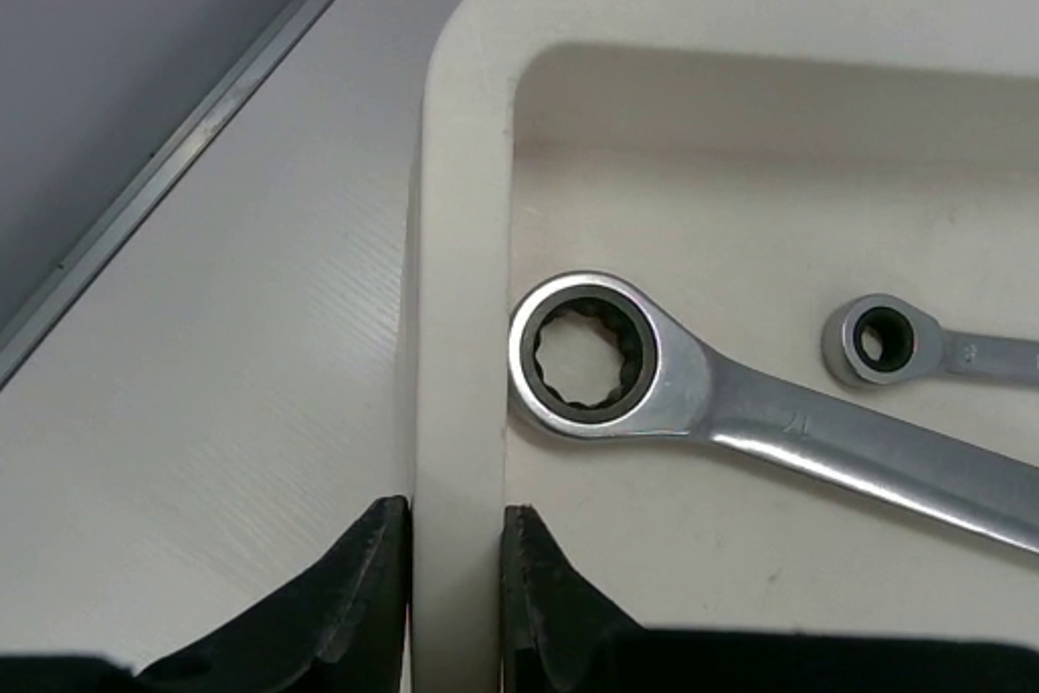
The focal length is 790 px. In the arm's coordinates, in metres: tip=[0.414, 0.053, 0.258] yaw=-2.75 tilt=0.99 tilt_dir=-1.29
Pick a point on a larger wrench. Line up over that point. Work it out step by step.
Larger wrench: pixel (813, 439)
Going straight down, the gripper lands at: (451, 521)
Error right in the picture ≈ 0.067 m
Error up in the picture ≈ 0.015 m
Picture right, in the arm's axes = (cos(yaw), sin(yaw)) = (cos(-2.75), sin(-2.75)) = (-0.924, -0.382)
Picture up, in the arm's axes = (-sin(yaw), cos(yaw)) = (0.382, -0.924)
Move = error right · picture right + error up · picture up = 0.067 · (-0.924, -0.382) + 0.015 · (0.382, -0.924) = (-0.056, -0.039) m
Goal = tip + move = (0.414, 0.053) + (-0.056, -0.039) = (0.358, 0.014) m
Distance to move = √((-0.056)² + (-0.039)²) = 0.068 m
Lined up already (within 0.02 m)? 0.068 ≥ 0.02, so no
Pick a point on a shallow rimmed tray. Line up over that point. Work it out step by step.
Shallow rimmed tray: pixel (459, 239)
Going straight down, the gripper lands at: (451, 521)
Error right in the picture ≈ -0.003 m
Error up in the picture ≈ 0.043 m
Picture right, in the arm's axes = (cos(yaw), sin(yaw)) = (cos(-2.75), sin(-2.75)) = (-0.924, -0.382)
Picture up, in the arm's axes = (-sin(yaw), cos(yaw)) = (0.382, -0.924)
Move = error right · picture right + error up · picture up = -0.003 · (-0.924, -0.382) + 0.043 · (0.382, -0.924) = (0.019, -0.039) m
Goal = tip + move = (0.414, 0.053) + (0.019, -0.039) = (0.433, 0.014) m
Distance to move = √(0.019² + (-0.039)²) = 0.043 m
Lined up already (within 0.02 m)? 0.043 ≥ 0.02, so no
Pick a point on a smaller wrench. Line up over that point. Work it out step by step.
Smaller wrench: pixel (995, 354)
Going straight down, the gripper lands at: (451, 521)
Error right in the picture ≈ 0.107 m
Error up in the picture ≈ 0.033 m
Picture right, in the arm's axes = (cos(yaw), sin(yaw)) = (cos(-2.75), sin(-2.75)) = (-0.924, -0.382)
Picture up, in the arm's axes = (-sin(yaw), cos(yaw)) = (0.382, -0.924)
Move = error right · picture right + error up · picture up = 0.107 · (-0.924, -0.382) + 0.033 · (0.382, -0.924) = (-0.086, -0.071) m
Goal = tip + move = (0.414, 0.053) + (-0.086, -0.071) = (0.328, -0.018) m
Distance to move = √((-0.086)² + (-0.071)²) = 0.112 m
Lined up already (within 0.02 m)? 0.112 ≥ 0.02, so no
